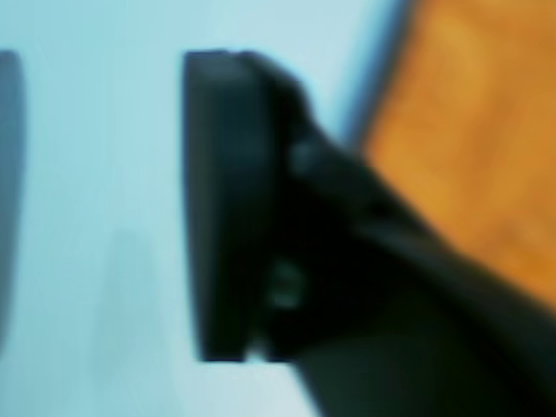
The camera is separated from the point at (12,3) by 6.5 inches.
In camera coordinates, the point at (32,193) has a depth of 6.7 inches.
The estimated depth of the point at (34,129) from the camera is 6.7 inches.
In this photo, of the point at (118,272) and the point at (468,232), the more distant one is the point at (468,232).
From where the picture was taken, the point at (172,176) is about 7.3 inches away.
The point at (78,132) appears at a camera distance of 6.9 inches.
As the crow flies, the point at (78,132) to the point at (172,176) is 1.1 inches.
